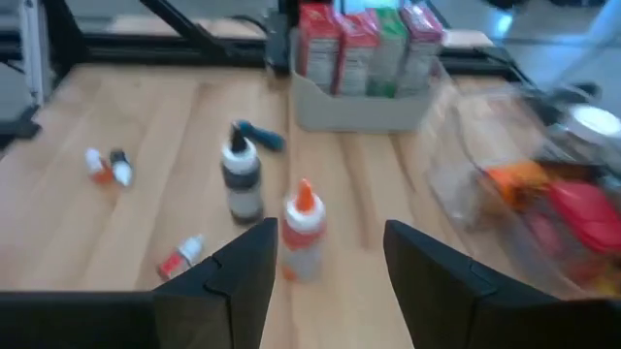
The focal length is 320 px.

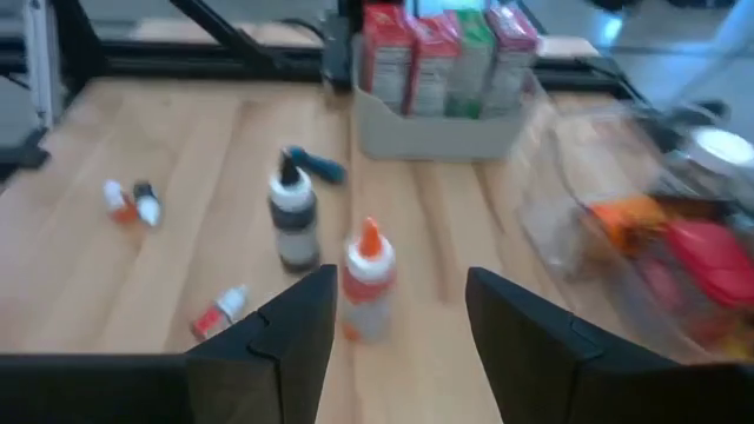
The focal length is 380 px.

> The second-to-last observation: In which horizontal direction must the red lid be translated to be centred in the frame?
left
